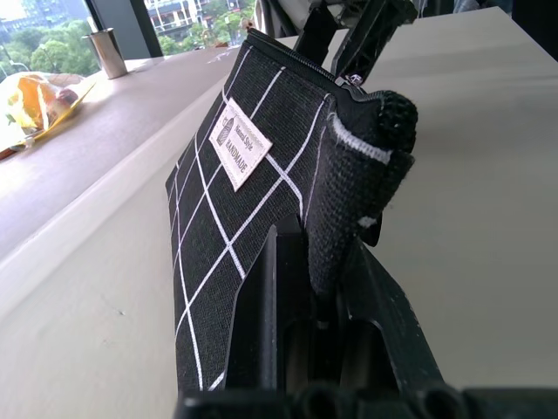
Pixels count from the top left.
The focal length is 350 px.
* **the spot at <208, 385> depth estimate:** 112mm
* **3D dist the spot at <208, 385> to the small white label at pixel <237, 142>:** 103mm
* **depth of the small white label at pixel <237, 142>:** 162mm
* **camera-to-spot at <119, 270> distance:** 198mm
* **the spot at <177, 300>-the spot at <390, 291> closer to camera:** the spot at <390, 291>
